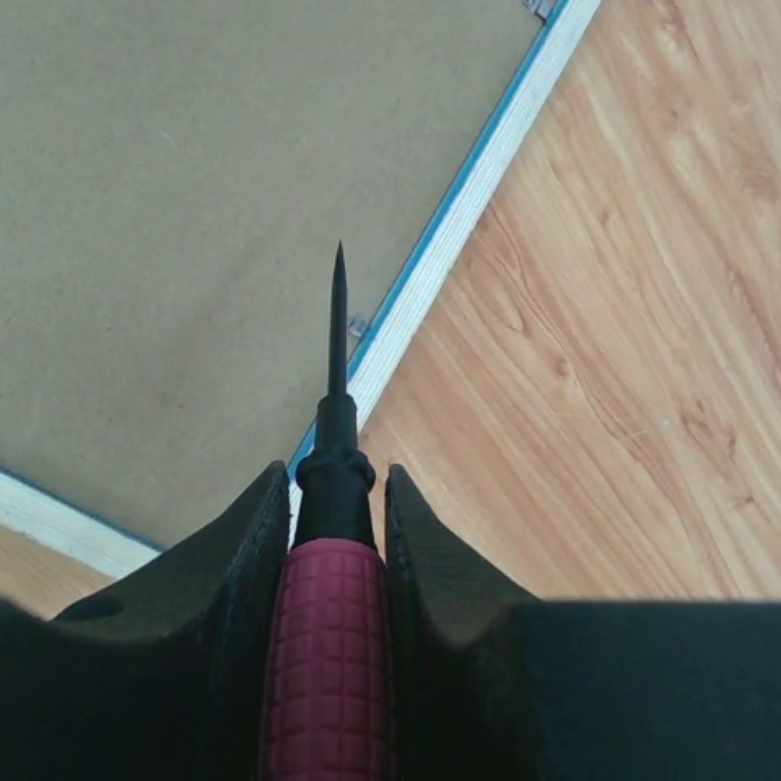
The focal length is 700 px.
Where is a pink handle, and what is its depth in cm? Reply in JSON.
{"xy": [327, 741], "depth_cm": 9.3}
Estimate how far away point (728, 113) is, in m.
0.402
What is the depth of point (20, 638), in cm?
4.1
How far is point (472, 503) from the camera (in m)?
0.327
